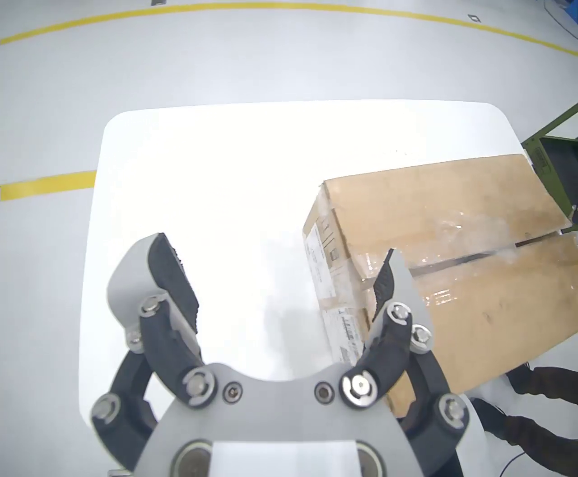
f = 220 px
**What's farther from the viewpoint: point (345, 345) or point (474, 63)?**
Point (474, 63)

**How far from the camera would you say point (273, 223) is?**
Approx. 401mm

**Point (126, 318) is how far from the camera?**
Approx. 80mm

